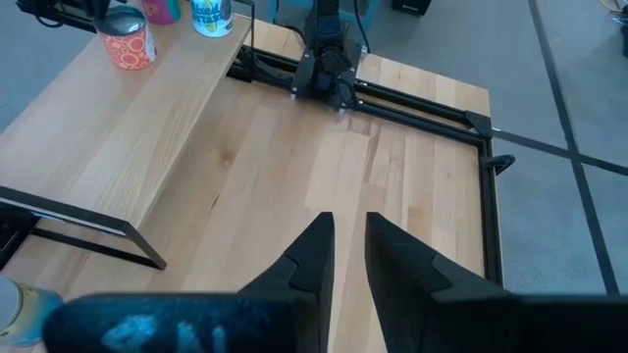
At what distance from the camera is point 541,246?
1613mm

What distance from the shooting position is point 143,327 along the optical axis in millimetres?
35

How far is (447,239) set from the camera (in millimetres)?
575

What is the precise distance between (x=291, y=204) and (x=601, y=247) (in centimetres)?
196.2

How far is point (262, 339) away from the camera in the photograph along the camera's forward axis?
0.04m

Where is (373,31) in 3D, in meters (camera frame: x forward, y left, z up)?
(2.215, -0.420, 0.996)

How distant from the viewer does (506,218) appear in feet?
5.45

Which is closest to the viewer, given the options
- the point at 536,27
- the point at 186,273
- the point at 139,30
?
the point at 139,30

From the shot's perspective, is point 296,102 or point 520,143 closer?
point 296,102

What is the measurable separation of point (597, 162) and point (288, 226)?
234.6 cm

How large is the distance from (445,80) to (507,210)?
1.22 metres

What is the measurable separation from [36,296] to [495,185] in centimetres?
75.2

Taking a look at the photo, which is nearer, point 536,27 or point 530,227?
point 530,227

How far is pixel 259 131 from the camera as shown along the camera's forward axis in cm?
62.1

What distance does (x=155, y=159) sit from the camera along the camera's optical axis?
39.2 centimetres

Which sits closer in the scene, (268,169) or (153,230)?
(153,230)

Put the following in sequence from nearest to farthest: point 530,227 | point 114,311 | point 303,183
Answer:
point 114,311
point 303,183
point 530,227

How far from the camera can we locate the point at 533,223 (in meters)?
1.67

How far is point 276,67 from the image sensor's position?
704 mm

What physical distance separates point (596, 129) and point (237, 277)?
267.3cm

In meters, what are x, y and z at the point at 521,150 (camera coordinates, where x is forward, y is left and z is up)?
(1.922, -1.267, 0.146)

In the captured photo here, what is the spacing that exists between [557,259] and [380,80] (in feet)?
4.99

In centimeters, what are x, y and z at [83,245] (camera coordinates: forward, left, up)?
(46.7, 33.9, -10.5)
